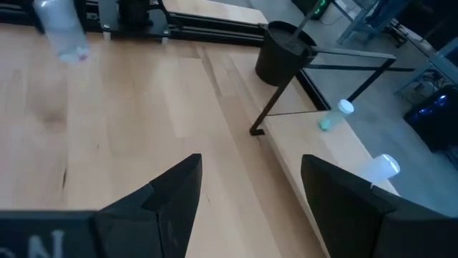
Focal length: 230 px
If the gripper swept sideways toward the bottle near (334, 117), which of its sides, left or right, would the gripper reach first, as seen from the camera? Left.
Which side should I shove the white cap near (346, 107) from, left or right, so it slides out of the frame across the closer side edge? Left.
